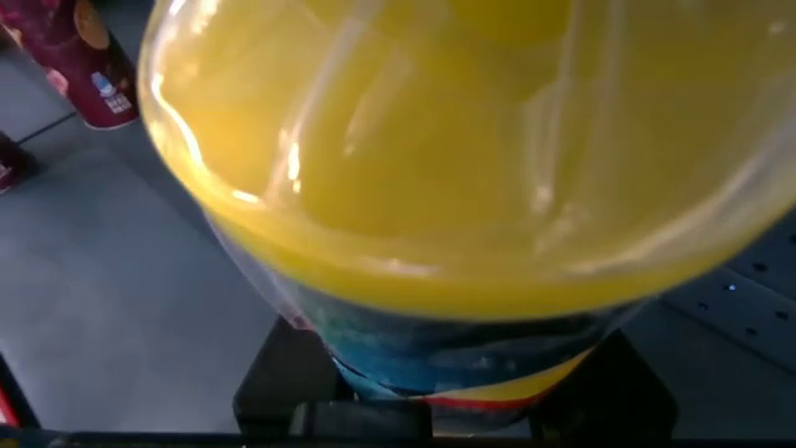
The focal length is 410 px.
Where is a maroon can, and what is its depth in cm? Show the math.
Pixel: (56, 29)
Opposite edges: (47, 77), (105, 28)
Apparent size = √((105 - 47)² + (77 - 28)²) = 76 px
Real size ≈ 6.1 cm
Depth = focal length × real size / apparent size = 410 × 6.1 / 76 = 32.9 cm
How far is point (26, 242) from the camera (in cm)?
30.8
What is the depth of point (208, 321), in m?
0.261
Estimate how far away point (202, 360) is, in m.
0.246
